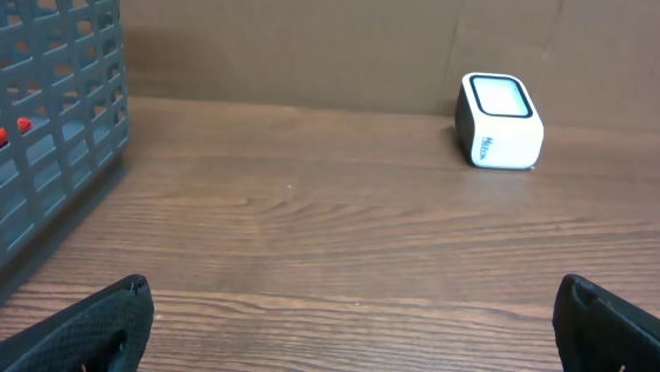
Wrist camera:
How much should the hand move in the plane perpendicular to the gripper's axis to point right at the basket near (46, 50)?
Move the gripper 22.5 cm left and 2.3 cm up.

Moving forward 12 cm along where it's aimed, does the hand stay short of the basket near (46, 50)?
yes

